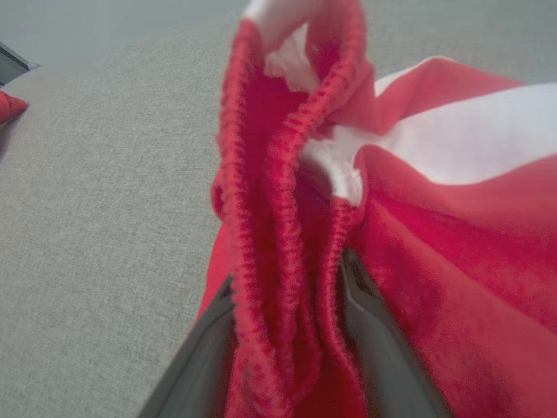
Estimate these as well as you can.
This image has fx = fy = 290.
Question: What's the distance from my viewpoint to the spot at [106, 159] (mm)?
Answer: Roughly 208 millimeters.

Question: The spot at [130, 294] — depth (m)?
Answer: 0.143 meters or so.

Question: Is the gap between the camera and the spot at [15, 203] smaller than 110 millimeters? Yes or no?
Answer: No

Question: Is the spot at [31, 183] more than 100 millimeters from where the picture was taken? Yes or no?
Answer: Yes

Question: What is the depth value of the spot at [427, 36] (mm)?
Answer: That's 141 millimeters.

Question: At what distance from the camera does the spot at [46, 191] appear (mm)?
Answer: Estimated at 221 millimeters.

